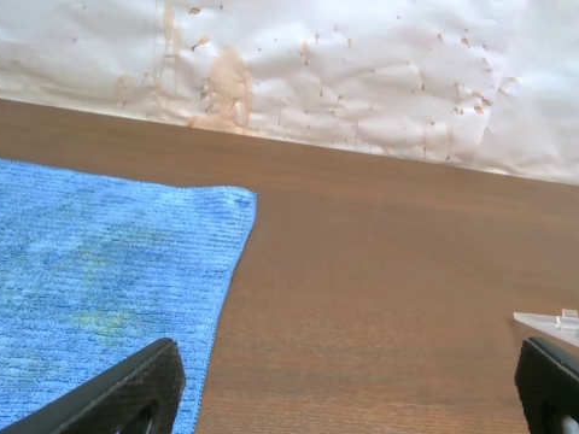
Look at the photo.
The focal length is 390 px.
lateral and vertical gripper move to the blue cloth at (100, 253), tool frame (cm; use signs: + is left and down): (21.5, 9.9)
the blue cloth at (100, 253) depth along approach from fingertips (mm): 196
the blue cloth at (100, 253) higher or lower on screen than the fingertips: higher
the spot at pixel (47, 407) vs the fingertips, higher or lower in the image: lower
